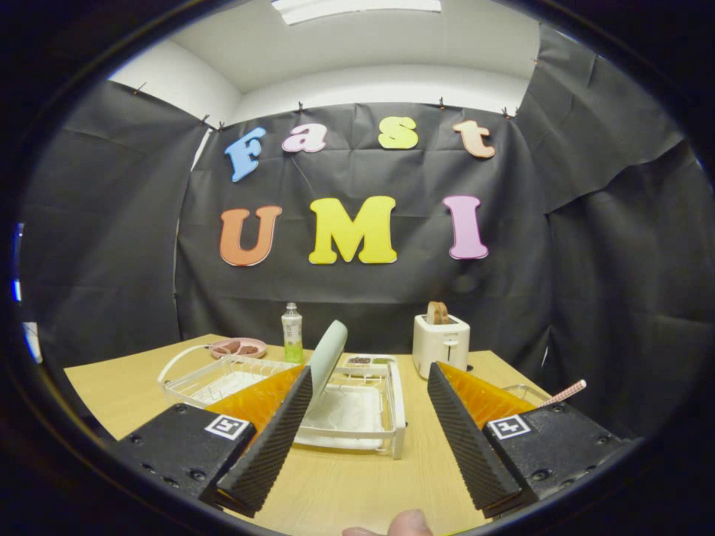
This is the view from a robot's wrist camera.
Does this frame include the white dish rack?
yes
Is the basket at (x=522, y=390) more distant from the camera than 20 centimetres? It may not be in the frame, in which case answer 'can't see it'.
yes
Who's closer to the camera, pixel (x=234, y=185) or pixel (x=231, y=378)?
pixel (x=231, y=378)
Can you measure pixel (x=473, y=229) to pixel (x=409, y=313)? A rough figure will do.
46 centimetres
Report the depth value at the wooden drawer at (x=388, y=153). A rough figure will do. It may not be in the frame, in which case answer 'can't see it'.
can't see it
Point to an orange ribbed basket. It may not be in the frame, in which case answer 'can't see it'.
can't see it
